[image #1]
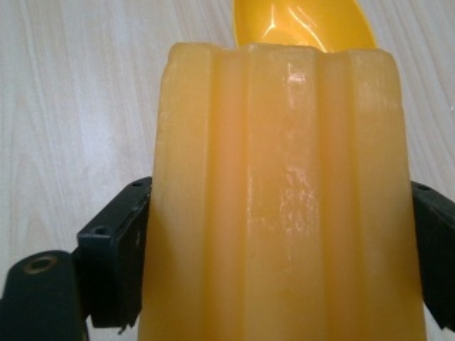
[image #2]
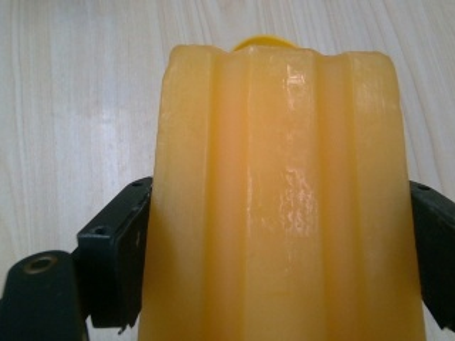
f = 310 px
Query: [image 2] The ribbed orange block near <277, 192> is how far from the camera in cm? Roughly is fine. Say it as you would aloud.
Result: Eight centimetres.
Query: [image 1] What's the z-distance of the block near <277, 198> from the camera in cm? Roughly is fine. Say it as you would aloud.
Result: Eight centimetres.
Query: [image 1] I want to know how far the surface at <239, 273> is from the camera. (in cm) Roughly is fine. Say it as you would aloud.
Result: Seven centimetres.
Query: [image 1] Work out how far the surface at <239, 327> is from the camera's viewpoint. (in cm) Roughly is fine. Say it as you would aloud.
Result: Seven centimetres.
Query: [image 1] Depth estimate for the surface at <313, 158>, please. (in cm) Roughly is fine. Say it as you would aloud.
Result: Eight centimetres.
